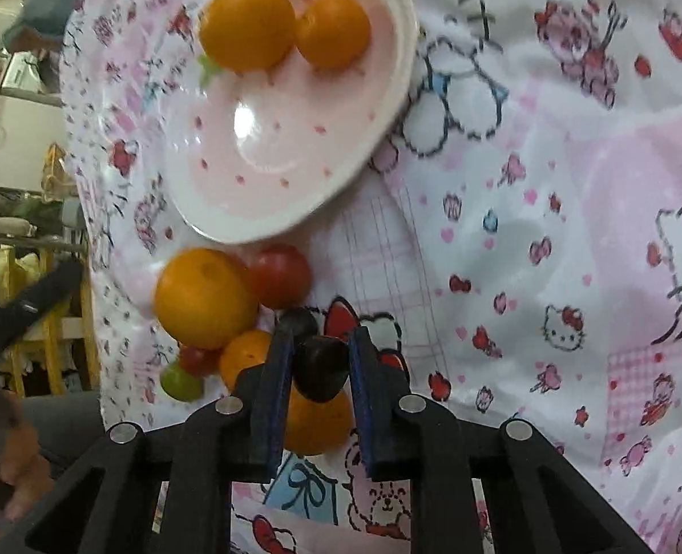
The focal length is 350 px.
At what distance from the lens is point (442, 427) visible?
0.070 m

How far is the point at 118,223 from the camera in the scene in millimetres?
279

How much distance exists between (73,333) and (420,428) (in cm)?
173.3

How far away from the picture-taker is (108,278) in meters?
0.293

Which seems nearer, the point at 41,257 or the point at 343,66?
the point at 343,66

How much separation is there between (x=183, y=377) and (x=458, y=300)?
188 mm

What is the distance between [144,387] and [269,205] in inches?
7.88

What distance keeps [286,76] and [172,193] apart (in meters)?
0.111

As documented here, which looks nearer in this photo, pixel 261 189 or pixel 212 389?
pixel 261 189

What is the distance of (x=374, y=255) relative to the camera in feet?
0.520

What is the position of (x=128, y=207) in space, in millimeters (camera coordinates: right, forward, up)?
(-197, 280, 62)

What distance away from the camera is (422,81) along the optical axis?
5.70 inches

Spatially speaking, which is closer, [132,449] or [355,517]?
[132,449]

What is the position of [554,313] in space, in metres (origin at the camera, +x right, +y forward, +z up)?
(0.077, 0.110, -0.014)

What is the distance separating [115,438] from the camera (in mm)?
61

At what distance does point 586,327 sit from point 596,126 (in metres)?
0.080

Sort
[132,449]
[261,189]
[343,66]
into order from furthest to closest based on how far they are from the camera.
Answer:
[261,189] → [343,66] → [132,449]

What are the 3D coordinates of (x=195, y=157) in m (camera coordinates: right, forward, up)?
(-0.105, 0.228, 0.085)

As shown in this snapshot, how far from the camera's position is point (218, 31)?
0.557ft

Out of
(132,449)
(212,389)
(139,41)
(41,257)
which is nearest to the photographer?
(132,449)

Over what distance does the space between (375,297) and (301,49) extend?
0.455 feet

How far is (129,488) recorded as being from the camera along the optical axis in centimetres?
5.0

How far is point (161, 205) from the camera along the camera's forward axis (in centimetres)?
25.6
